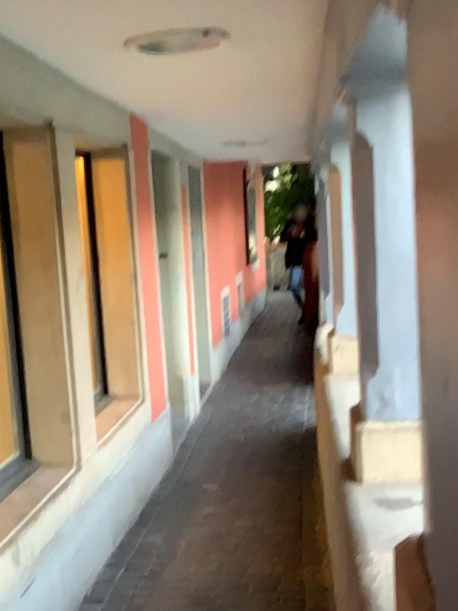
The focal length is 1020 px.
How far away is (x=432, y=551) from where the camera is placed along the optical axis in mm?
1169

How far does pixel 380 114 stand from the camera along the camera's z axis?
2.84m

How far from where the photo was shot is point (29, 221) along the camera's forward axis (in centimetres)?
406

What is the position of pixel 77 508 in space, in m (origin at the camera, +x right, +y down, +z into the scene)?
(-0.63, 0.84, 4.15)

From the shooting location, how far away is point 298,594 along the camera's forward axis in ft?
13.1

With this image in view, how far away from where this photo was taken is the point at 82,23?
3.23 m

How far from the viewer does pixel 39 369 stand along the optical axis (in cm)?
411

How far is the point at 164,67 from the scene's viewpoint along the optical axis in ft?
13.1

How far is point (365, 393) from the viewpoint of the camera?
301 centimetres

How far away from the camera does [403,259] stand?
2746mm
